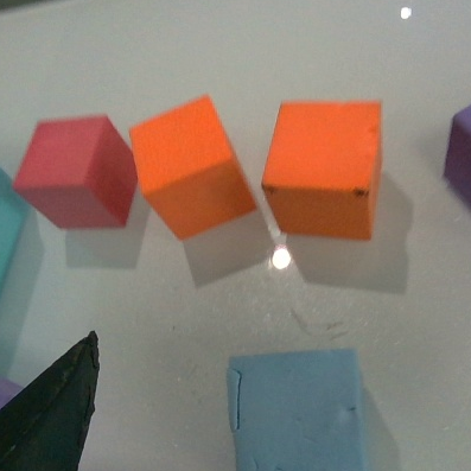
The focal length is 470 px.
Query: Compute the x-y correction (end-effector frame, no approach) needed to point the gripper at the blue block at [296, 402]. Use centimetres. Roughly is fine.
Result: right: 2 cm, down: 10 cm
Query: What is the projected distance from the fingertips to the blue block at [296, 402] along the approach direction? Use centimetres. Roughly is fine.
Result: 7 cm
